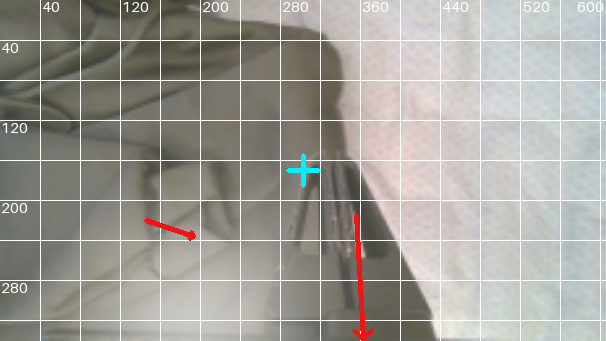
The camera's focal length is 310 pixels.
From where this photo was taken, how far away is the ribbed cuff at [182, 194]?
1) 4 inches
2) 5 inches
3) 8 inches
3
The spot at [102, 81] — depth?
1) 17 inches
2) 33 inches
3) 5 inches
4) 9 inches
4
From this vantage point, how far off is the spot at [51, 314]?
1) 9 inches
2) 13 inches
1
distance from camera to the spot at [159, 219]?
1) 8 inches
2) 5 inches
1
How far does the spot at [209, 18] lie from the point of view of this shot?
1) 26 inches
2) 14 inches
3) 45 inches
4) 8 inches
4
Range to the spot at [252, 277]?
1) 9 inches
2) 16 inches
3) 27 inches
1
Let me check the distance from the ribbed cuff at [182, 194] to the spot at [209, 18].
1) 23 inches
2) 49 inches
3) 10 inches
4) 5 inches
4
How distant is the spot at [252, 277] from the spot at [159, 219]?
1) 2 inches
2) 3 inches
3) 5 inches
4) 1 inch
2
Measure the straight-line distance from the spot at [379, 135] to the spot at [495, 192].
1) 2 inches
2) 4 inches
2
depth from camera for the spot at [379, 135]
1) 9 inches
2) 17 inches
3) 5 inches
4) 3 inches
1
